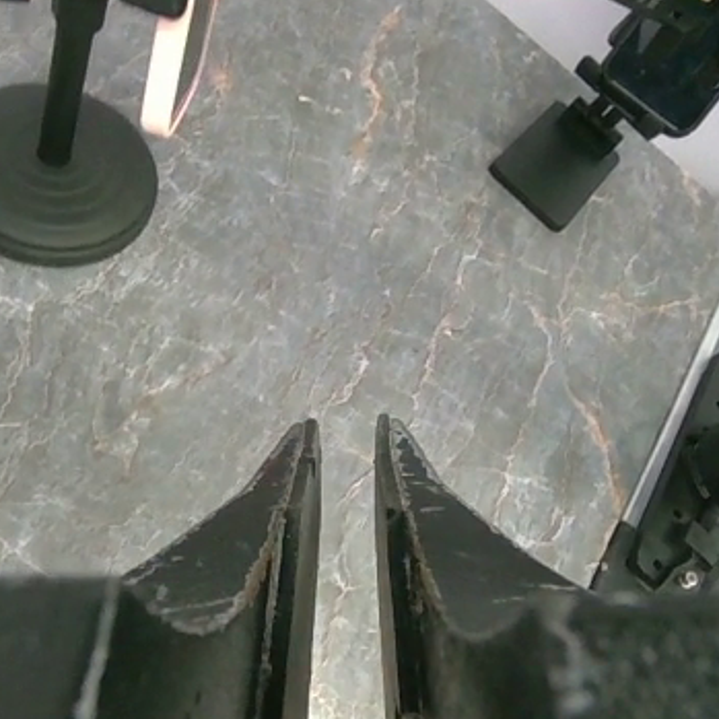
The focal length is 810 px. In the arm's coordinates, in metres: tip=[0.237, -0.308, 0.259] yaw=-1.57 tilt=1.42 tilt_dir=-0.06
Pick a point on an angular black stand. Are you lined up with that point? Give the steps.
Angular black stand: at (44, 172)
Where the gripper would land if lowered straight down: (145, 651)
Offset right in the picture ~ -0.085 m
Offset up in the picture ~ 0.227 m
Picture right, in the arm's axes = (cos(yaw), sin(yaw)) = (cos(-1.57), sin(-1.57)) = (0.001, -1.000)
Picture up, in the arm's axes = (-sin(yaw), cos(yaw)) = (1.000, 0.001)
Move = offset right * picture right + offset up * picture up = -0.085 * (0.001, -1.000) + 0.227 * (1.000, 0.001) = (0.227, 0.085) m
New position = tip + move = (0.237, -0.308) + (0.227, 0.085) = (0.464, -0.223) m
Distance to move = sqrt(0.227**2 + 0.085**2) = 0.242 m
Lined up (within 0.02 m)? 0.242 >= 0.02, so no
